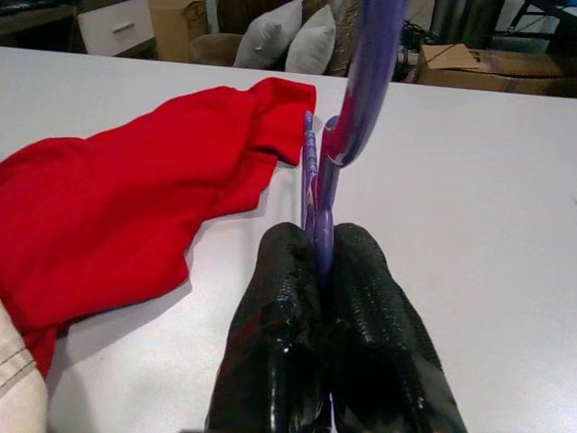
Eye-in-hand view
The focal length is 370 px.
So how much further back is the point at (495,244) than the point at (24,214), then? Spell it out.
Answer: six centimetres
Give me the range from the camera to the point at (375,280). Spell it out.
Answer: seven centimetres
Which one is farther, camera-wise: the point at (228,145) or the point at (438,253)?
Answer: the point at (228,145)
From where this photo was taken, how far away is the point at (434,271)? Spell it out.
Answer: twenty-four centimetres
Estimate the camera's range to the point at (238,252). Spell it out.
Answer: twenty-five centimetres
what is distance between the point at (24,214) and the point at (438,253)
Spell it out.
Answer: twenty-five centimetres
